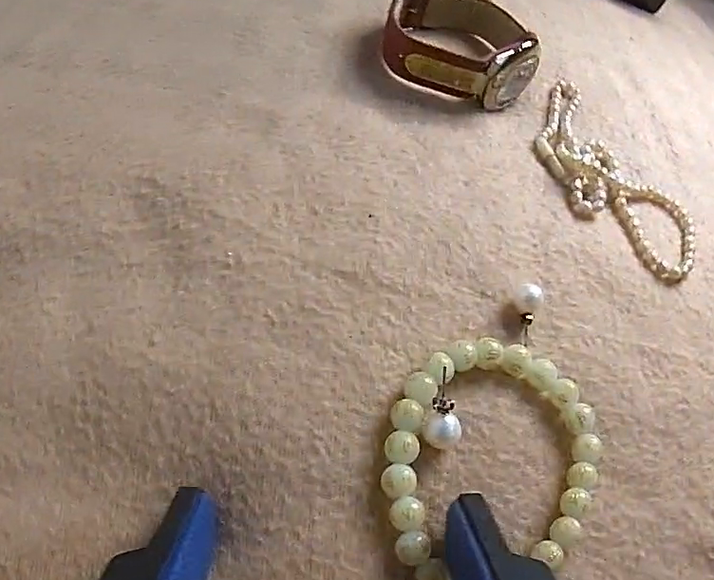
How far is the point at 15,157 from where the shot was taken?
153 millimetres

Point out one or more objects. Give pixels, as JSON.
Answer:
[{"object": "yellow bead bracelet", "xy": [490, 460]}]

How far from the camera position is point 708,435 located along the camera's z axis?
14.6 cm

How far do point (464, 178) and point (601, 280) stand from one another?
0.052 meters

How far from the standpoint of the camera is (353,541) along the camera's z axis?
11.6 cm

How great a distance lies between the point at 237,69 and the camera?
0.617ft

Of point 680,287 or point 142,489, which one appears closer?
point 142,489

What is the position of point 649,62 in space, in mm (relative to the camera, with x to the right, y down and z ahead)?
(150, -121, 259)

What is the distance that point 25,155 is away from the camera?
0.505 feet

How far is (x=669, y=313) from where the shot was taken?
16.7 centimetres

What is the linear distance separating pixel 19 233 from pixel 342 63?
123mm

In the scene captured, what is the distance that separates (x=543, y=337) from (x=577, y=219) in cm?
5.0

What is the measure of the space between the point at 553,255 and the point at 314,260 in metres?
0.072

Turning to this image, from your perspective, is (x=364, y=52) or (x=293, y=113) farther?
(x=364, y=52)

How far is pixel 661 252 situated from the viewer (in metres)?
0.180

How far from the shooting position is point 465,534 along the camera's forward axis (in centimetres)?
10.0

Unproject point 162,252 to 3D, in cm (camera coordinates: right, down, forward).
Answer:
(-4.9, -1.0, 14.4)

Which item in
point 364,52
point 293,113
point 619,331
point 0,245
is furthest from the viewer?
point 364,52
